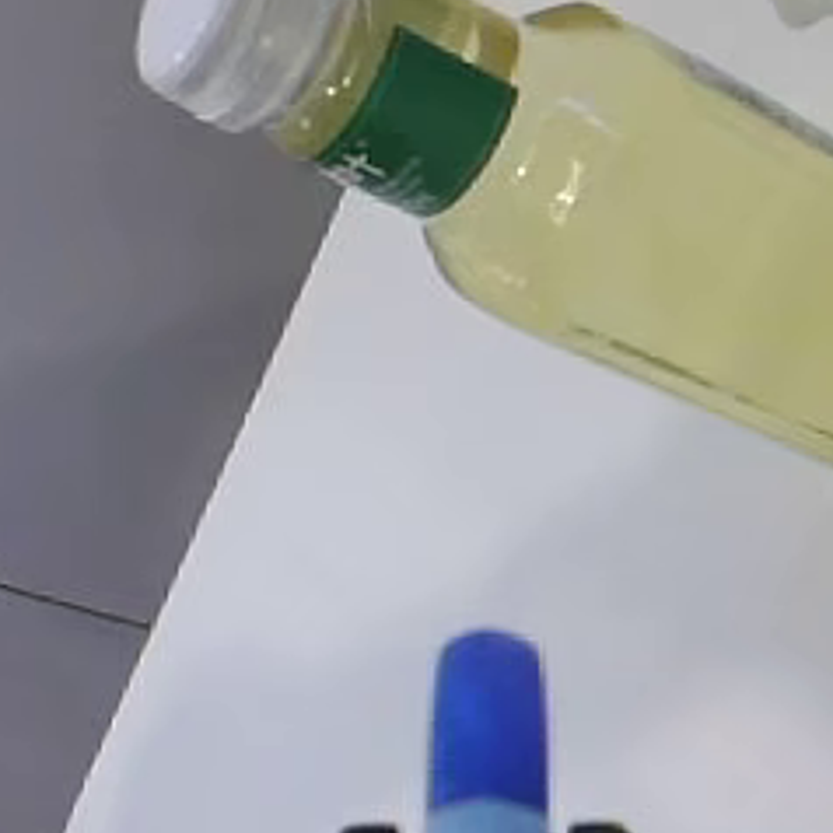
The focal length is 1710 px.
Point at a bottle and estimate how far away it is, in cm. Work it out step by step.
Position in the image: (603, 194)
Edge pixels: (528, 328), (675, 53)
Span in pixels = sqrt((675 - 528)**2 + (328 - 53)**2) = 312 px
True span ~ 5.9 cm
Depth = focal length * true span / span in pixels = 1710 * 5.9 / 312 = 32.3 cm
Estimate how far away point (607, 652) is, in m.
0.489
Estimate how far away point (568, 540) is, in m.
0.523
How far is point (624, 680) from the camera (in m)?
0.479
